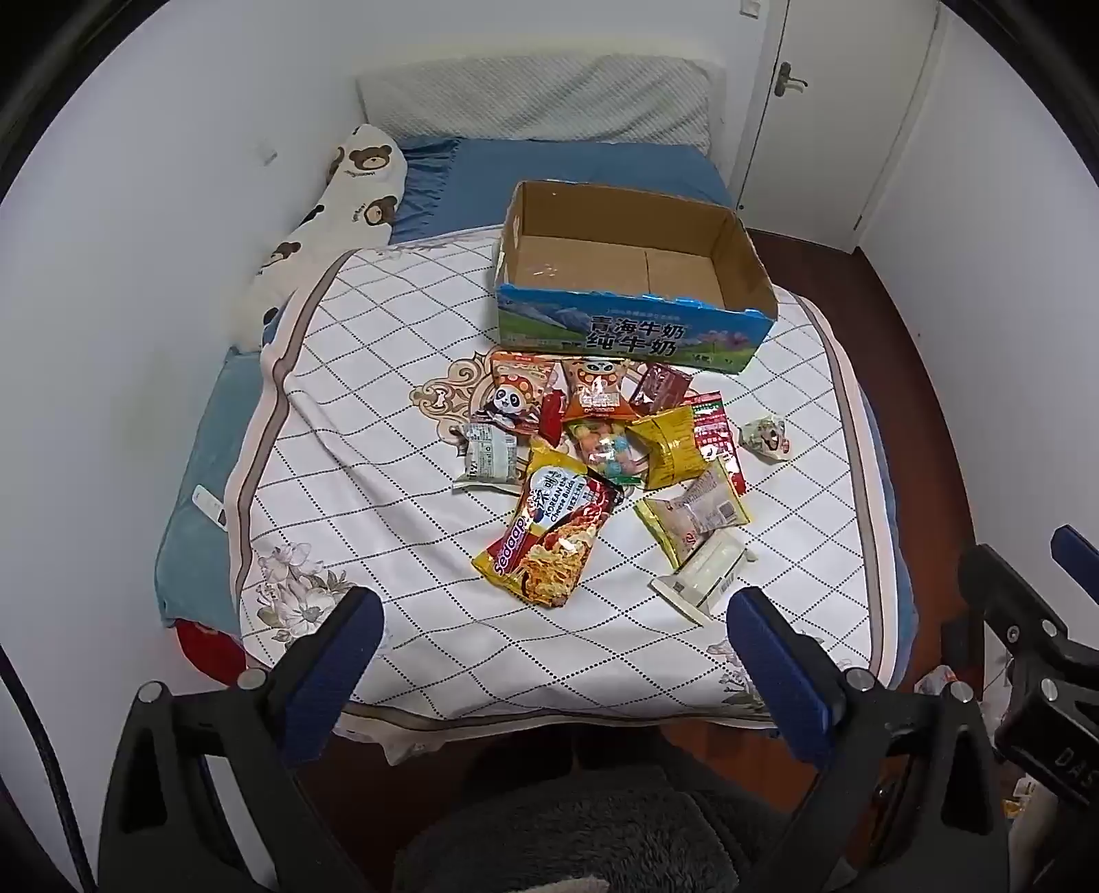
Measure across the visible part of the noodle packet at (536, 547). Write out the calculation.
True span ≈ 15.3 cm
Edge pixels: (513, 594), (580, 462)
Span in the image = √((580 - 513)² + (594 - 462)²) = 148 px
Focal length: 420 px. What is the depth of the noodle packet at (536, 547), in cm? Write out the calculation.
Depth = focal length × true span / span in the image = 420 × 15.3 / 148 = 43.4 cm
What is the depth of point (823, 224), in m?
1.68
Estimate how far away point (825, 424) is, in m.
0.51
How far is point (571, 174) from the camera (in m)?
1.27
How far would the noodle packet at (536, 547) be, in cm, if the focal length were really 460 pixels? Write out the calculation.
Depth = focal length × true span / span in the image = 460 × 15.3 / 148 = 47.6 cm
